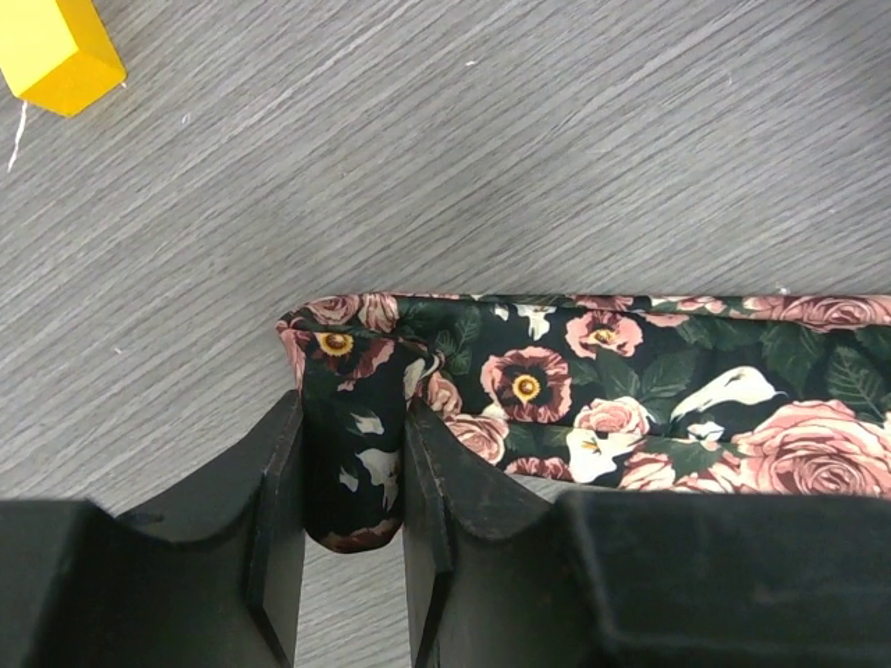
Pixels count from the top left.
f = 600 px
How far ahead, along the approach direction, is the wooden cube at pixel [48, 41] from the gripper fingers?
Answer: 0.090 m
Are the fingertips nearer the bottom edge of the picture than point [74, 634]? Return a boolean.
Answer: false
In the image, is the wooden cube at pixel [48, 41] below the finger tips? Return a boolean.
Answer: false
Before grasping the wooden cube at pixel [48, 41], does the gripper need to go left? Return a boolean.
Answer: true
